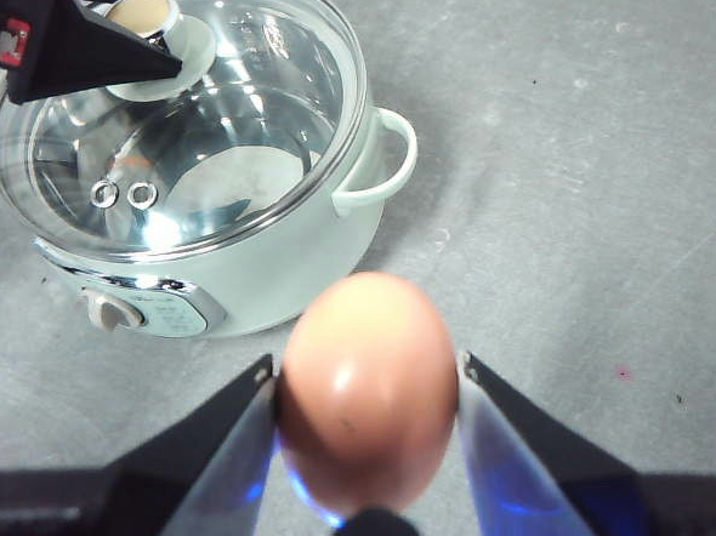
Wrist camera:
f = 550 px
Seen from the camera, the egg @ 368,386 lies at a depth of eleven centimetres.
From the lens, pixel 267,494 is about thirty-six centimetres away.
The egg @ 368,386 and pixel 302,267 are twenty-five centimetres apart.
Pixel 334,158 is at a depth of thirty-three centimetres.
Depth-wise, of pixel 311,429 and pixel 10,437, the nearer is pixel 311,429.
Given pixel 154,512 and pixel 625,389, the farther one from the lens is pixel 625,389.
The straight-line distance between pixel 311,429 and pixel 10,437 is thirty-eight centimetres.
